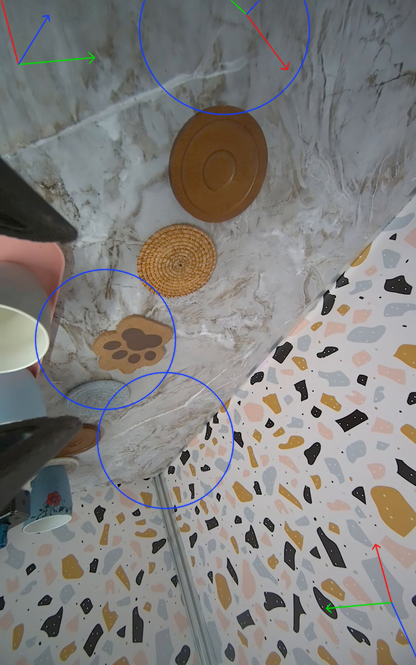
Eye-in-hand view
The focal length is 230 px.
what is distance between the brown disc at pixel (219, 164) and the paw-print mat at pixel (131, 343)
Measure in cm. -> 27.3 centimeters
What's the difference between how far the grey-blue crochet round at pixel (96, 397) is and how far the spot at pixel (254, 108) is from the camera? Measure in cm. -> 19.5 centimeters
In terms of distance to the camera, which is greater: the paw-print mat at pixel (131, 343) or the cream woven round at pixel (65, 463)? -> the cream woven round
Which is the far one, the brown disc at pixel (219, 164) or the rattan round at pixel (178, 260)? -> the rattan round
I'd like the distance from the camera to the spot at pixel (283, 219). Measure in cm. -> 34.3 centimeters
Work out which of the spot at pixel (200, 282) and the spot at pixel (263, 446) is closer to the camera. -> the spot at pixel (200, 282)
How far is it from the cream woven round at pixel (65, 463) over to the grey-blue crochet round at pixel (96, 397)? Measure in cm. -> 24.9 centimeters
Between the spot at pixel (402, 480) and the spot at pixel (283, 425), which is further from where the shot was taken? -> the spot at pixel (283, 425)
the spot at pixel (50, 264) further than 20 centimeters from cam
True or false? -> true
